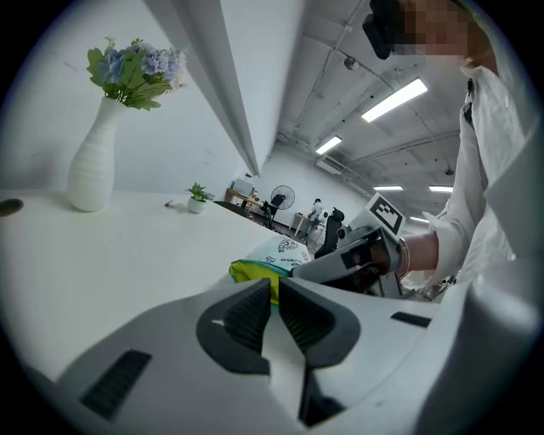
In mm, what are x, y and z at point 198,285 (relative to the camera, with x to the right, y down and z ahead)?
(-95, 88, 142)

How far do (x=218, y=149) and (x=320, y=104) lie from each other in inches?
101.06

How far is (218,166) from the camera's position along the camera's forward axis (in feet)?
4.07

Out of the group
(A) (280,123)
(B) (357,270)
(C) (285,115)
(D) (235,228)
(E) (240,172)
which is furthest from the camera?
(A) (280,123)

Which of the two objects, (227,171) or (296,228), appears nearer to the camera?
(227,171)

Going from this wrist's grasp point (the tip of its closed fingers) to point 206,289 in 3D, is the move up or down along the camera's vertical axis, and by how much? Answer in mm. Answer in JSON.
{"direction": "down", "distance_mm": 39}

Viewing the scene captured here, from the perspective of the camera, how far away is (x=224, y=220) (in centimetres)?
44.5

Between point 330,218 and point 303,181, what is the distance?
3.25 m

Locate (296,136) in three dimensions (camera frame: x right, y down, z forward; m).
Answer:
(0.791, -2.658, 3.751)

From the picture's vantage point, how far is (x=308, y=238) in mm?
3950

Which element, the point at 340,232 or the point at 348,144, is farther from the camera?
the point at 348,144

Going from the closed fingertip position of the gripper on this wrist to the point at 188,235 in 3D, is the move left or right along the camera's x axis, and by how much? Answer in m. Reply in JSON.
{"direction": "left", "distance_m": 0.185}

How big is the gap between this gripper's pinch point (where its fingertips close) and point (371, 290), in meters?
0.13

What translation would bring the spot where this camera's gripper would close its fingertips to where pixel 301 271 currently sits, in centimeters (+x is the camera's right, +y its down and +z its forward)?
(2.6, 0.8, 2.9)

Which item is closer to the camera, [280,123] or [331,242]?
[331,242]

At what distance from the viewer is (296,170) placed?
4554 mm

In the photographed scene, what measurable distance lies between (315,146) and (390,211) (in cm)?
454.7

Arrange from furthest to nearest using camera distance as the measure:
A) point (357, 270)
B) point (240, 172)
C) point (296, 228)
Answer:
point (296, 228), point (240, 172), point (357, 270)

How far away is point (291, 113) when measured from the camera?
2.67 m

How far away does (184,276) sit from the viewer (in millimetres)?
144

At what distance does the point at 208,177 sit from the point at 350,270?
51.99 inches

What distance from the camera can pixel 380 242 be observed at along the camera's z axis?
0.13 metres

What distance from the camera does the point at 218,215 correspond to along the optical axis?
46.6cm

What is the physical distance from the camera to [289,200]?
411.0cm

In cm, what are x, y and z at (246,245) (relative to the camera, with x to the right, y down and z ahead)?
(-6.7, 7.3, 32.6)

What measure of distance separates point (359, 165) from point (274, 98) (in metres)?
3.89

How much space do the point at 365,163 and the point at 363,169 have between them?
0.47 m
